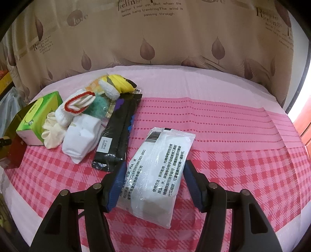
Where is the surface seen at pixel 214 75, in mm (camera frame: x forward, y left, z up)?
(341, -205, 194)

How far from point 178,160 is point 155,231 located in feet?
0.29

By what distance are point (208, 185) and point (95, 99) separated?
244 millimetres

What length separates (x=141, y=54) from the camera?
0.36 meters

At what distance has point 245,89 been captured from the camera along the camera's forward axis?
0.960ft

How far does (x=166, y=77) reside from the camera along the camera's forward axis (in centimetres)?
32.4

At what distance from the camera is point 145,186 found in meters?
0.10

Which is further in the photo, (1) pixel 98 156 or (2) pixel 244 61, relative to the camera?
(2) pixel 244 61

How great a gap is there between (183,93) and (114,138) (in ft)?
0.61

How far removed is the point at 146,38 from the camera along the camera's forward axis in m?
0.29

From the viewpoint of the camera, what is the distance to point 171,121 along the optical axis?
0.21 m

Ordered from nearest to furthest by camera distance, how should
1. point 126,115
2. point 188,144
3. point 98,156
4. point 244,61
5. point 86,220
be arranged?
1. point 86,220
2. point 188,144
3. point 98,156
4. point 126,115
5. point 244,61

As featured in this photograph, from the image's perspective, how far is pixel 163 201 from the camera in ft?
0.31

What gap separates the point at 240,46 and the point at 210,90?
265 millimetres

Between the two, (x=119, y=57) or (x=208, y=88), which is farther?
(x=119, y=57)

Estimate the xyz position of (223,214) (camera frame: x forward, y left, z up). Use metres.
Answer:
(0.045, -0.038, -0.046)

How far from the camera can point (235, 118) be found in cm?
20.9
